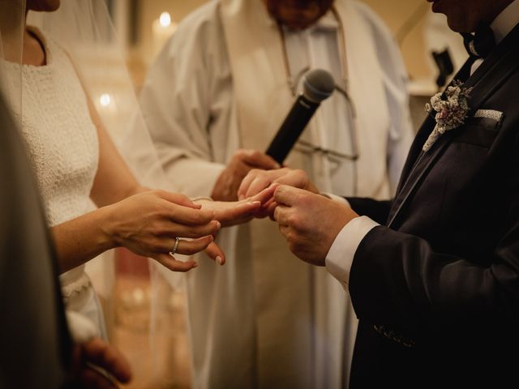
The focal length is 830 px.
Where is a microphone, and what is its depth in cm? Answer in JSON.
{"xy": [301, 113], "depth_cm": 135.6}
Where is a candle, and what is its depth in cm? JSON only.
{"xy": [162, 31], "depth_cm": 224.5}
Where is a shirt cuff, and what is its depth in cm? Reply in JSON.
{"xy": [347, 247], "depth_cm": 111.4}
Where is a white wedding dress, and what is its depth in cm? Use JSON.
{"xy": [62, 157], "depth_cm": 119.3}
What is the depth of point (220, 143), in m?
1.683
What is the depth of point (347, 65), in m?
1.708
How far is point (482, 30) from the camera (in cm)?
111.1
